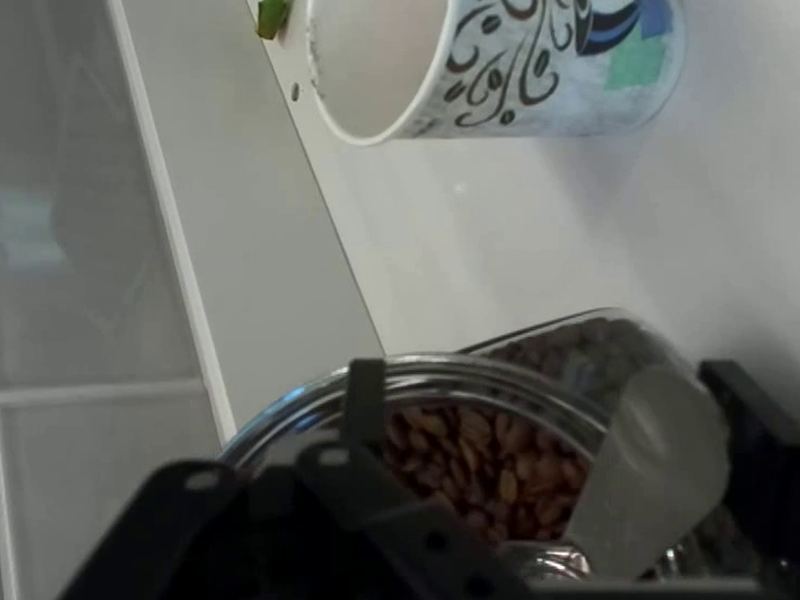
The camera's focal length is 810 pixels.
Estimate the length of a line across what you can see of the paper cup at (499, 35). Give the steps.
True size ≈ 13.1 cm
Opposite edges: (306, 35), (683, 35)
Size in pixels = 683 - 306 = 377 px
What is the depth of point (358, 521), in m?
0.099
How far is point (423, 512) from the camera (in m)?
0.100
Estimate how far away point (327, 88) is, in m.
0.279
